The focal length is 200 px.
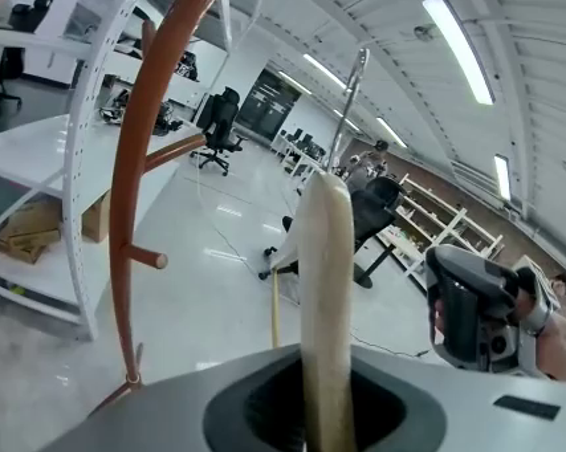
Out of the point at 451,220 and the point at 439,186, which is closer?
the point at 451,220

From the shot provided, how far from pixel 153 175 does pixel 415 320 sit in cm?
332.9

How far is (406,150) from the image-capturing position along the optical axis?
172.93 inches

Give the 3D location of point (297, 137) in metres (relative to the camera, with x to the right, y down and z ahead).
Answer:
(0.311, -2.167, 4.730)

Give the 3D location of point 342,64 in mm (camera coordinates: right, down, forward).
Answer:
(958, -2974, 3058)

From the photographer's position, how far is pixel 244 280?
1.364m

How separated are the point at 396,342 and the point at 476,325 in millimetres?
1975

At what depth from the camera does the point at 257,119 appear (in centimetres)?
492.6

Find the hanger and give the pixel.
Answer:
[326,298]

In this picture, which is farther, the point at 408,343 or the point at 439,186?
the point at 439,186

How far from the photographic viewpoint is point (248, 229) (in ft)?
6.385

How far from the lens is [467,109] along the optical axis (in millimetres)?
1787

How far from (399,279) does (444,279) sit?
3.592 m

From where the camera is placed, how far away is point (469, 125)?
1.981 metres

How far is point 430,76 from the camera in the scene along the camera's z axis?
184.5 cm

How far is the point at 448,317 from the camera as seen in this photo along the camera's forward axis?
139mm

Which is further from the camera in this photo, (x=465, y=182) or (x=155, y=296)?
(x=465, y=182)

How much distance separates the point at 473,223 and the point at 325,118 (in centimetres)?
406.2
